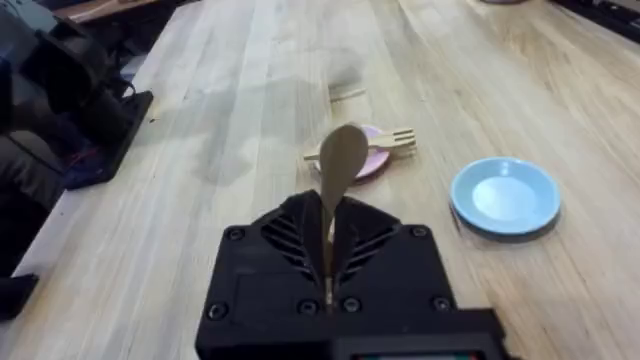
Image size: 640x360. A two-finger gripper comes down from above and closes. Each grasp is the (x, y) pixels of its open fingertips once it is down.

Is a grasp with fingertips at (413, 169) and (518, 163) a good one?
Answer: No

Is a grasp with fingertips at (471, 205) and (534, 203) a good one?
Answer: No

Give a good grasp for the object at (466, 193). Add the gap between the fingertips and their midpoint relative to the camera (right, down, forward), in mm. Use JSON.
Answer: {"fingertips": [[444, 192], [566, 209]], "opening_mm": 90, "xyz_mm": [144, 21, 298]}

